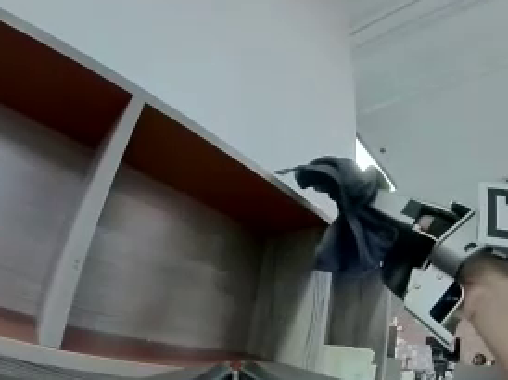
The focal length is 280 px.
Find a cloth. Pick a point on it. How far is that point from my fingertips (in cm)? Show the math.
Where the fingertips would meet: pixel (254, 354), depth ≈ 11.0 cm
Cloth: pixel (355, 243), depth ≈ 31.4 cm
Forward = object depth − fingertip depth = 31.4 − 11.0 = 20.4 cm
Right of the fingertips ≈ 13.2 cm
Down from the fingertips ≈ -3.2 cm
Total distance = √(forward² + right² + down²) = √(20.4² + 13.2² + (-3.2)²) = 24.5 cm
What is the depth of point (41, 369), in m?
0.230
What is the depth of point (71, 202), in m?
0.292
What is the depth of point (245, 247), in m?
0.460
